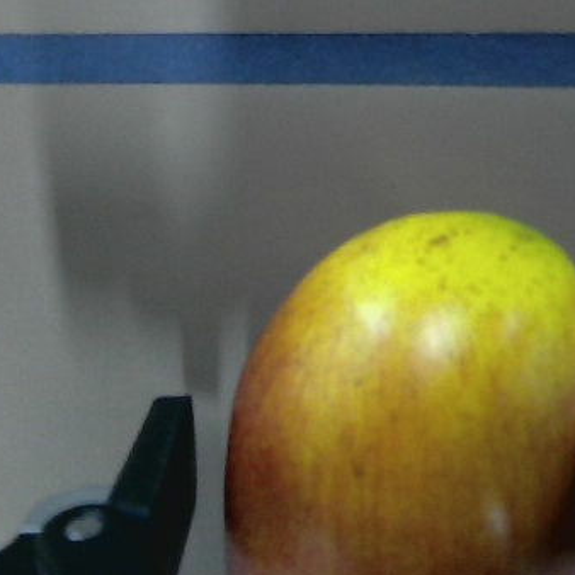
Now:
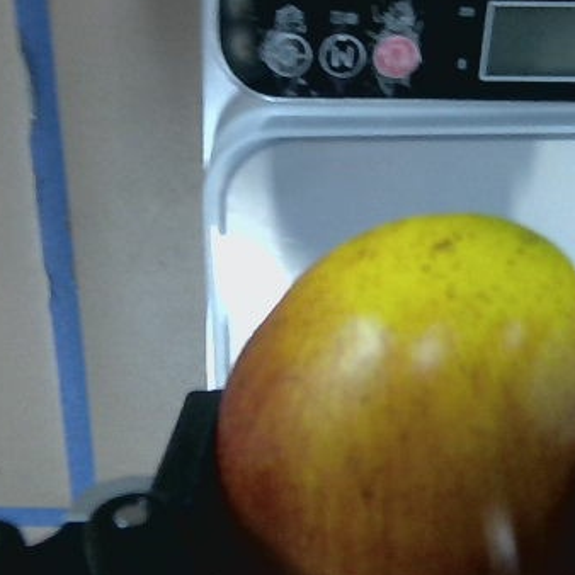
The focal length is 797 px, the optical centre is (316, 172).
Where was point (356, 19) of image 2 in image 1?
out of view
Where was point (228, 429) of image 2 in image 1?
on the gripper
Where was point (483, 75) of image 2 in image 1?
out of view
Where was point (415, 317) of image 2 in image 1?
moved
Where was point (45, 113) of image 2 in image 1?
out of view
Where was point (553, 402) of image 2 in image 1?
moved
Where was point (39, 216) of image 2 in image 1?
out of view
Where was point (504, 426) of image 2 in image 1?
moved
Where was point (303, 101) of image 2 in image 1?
out of view
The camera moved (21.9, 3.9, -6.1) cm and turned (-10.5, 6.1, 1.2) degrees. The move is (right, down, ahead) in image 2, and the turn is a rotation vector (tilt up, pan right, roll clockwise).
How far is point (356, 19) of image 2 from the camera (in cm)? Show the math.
Same point in image 1: out of view, so can't triangulate
Depth ≈ 21.8 cm
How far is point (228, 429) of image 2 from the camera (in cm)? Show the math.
Same point in image 1: it moves with the camera, so can't triangulate
Depth ≈ 12.5 cm
